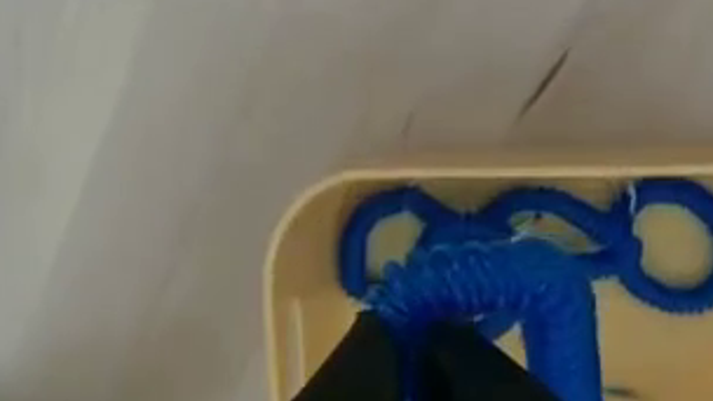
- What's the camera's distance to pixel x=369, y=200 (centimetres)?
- 29.4 centimetres from the camera.
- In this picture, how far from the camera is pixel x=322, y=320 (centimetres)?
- It's about 30.3 centimetres away.
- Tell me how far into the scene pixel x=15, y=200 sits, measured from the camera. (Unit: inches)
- It's about 12.4 inches away.
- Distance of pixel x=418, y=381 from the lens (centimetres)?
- Approximately 8.8 centimetres.
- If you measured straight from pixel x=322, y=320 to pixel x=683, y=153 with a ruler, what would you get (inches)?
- 5.8 inches
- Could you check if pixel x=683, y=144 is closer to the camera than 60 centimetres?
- Yes
